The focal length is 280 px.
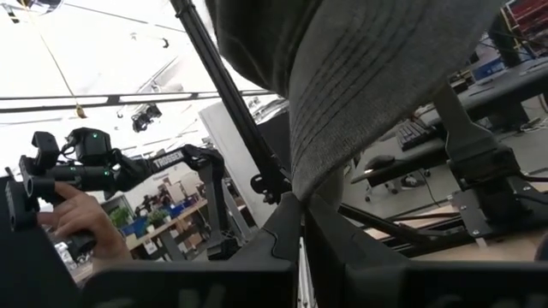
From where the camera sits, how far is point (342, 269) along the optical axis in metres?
0.061

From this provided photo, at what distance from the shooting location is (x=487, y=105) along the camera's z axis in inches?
34.89

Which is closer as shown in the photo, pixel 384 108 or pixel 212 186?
pixel 384 108

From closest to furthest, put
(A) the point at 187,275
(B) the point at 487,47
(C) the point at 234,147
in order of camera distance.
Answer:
(A) the point at 187,275 → (B) the point at 487,47 → (C) the point at 234,147

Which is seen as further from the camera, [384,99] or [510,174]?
[510,174]

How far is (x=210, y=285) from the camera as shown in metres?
0.036

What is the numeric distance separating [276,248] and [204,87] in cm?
395.8

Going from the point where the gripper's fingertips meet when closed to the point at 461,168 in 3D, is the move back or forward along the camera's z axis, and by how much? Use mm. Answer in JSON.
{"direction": "forward", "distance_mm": 354}

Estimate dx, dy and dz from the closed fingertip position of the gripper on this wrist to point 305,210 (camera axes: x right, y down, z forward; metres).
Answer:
(-0.001, 0.000, -0.018)

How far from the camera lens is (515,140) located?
2.767 m

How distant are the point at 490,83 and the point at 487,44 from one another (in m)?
0.199

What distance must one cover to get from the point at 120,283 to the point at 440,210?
0.719 m

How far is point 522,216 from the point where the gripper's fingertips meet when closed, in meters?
0.517

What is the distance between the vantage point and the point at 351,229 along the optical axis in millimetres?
73

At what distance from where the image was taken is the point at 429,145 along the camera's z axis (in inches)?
38.02

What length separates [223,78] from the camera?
1.975ft

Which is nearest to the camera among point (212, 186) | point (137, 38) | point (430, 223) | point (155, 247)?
point (430, 223)

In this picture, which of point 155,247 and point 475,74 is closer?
point 475,74

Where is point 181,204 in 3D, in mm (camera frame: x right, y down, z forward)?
(-1254, 671, 3753)

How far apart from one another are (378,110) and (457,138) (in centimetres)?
47.1

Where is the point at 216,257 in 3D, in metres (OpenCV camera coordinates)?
(-0.152, 0.267, 0.722)

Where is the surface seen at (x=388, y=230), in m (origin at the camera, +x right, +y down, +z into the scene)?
(0.218, 0.145, 0.532)

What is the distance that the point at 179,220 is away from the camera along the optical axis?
11.675 feet

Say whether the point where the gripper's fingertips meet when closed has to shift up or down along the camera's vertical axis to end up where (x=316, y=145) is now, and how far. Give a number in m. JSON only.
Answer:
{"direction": "up", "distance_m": 0.022}

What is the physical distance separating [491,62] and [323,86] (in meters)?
1.379

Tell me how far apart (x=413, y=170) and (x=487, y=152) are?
0.551m

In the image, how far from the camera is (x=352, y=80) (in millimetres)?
96
